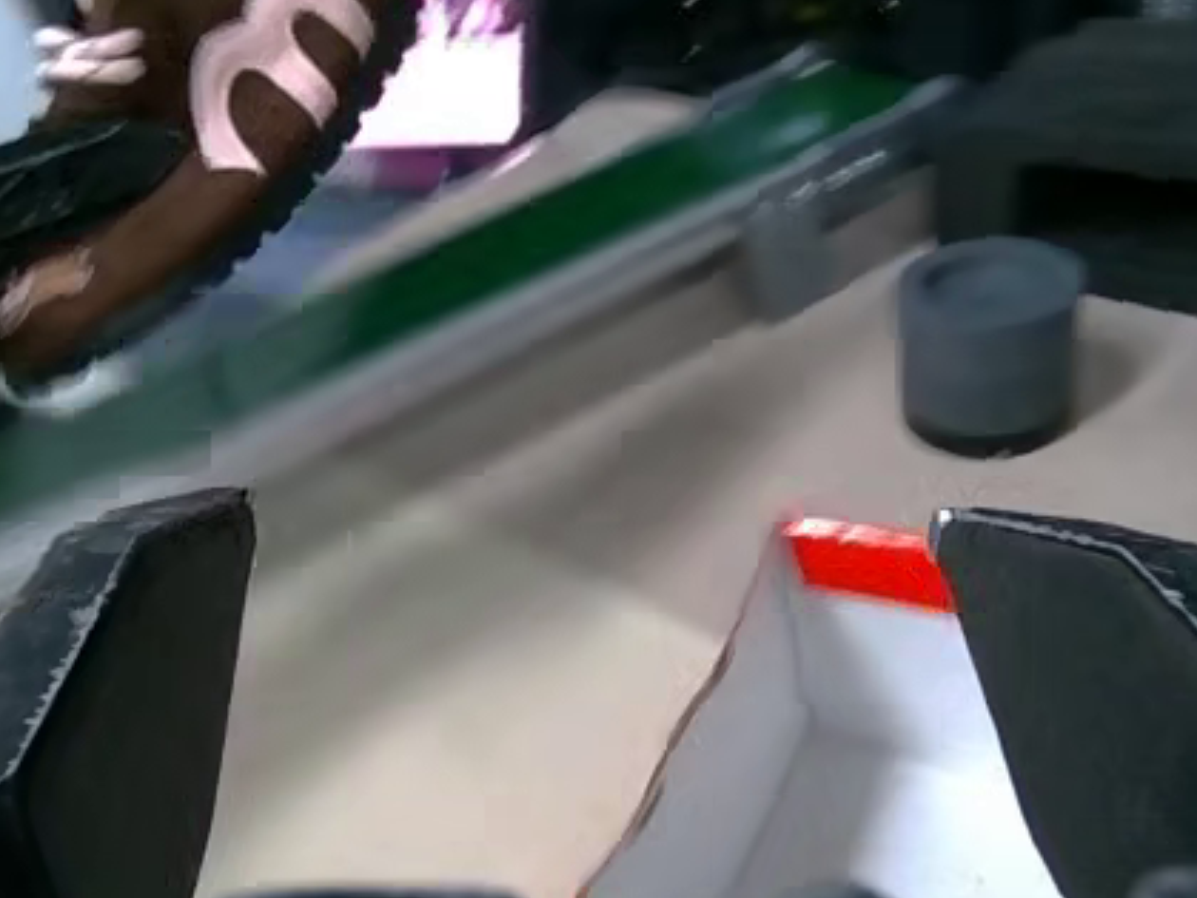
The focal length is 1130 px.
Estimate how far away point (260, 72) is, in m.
0.307
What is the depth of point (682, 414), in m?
0.505
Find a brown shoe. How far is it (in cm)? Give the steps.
Location: (200, 109)
Edge pixels: (50, 41), (275, 229)
Span in the image = sqrt((275 - 50)^2 + (229 - 41)^2) = 293 px
Actual span ≈ 8.4 cm
Depth = focal length * actual span / span in the image = 1130 * 8.4 / 293 = 32.4 cm
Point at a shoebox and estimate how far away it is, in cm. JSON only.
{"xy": [870, 736], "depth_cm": 31.6}
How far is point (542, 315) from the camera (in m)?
0.461
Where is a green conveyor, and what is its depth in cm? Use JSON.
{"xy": [474, 280], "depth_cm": 47.2}
